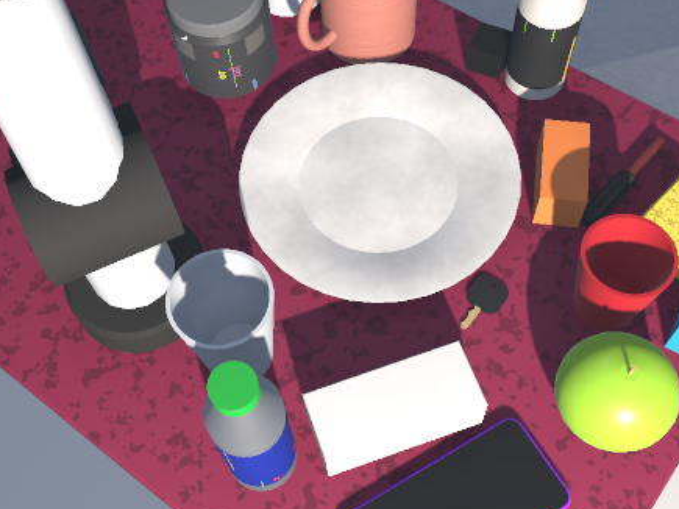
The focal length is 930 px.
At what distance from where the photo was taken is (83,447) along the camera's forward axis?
139.8 centimetres

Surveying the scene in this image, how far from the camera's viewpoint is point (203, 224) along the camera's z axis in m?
0.767

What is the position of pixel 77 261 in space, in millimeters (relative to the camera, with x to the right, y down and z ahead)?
(-169, 5, 589)

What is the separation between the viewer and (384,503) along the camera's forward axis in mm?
651

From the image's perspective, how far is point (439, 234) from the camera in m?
0.748

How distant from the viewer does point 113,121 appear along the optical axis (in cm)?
57.2

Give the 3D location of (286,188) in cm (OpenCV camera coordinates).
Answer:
(-4.4, -5.5, 77.1)

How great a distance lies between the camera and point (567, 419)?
0.643m

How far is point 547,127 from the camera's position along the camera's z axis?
748 millimetres

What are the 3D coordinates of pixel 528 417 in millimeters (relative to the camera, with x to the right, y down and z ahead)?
(137, 118, 684)

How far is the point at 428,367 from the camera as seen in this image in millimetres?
657

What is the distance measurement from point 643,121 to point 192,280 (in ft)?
1.342

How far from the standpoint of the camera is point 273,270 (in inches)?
29.33
